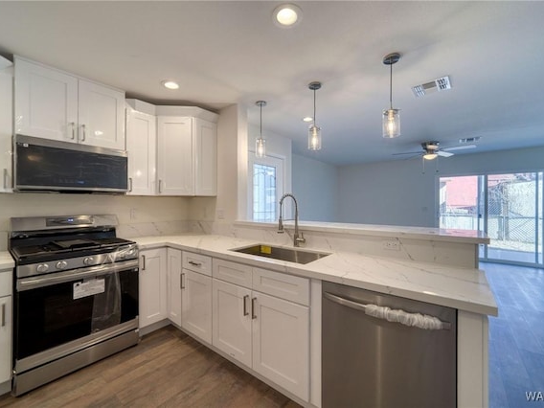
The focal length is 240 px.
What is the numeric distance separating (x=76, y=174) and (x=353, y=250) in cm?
248

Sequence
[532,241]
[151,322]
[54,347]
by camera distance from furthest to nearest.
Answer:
[532,241]
[151,322]
[54,347]

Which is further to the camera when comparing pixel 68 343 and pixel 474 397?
pixel 68 343

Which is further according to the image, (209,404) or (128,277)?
(128,277)

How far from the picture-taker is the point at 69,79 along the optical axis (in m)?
2.11

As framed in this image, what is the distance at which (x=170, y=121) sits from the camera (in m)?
2.74

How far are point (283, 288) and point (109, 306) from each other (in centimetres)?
158

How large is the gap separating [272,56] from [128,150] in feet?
5.72

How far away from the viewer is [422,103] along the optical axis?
2.80 m

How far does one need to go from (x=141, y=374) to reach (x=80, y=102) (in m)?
2.37

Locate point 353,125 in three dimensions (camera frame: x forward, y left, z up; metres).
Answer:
(3.63, -1.24, 1.18)

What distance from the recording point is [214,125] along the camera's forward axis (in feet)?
9.79

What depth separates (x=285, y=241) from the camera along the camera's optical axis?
7.86 feet

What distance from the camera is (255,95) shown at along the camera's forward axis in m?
2.60

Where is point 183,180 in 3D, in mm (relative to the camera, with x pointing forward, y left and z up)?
(2796, 1027, 271)

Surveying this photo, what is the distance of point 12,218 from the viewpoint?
204cm

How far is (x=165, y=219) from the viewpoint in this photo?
3160mm

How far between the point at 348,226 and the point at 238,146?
156 centimetres

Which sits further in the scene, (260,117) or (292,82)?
(260,117)

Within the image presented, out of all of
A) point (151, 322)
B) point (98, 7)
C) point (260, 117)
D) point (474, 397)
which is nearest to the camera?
point (474, 397)

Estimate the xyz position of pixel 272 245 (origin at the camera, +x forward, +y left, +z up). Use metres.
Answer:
(2.40, -0.01, -0.42)

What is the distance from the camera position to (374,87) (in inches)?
94.5

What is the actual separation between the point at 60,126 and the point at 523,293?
245 inches
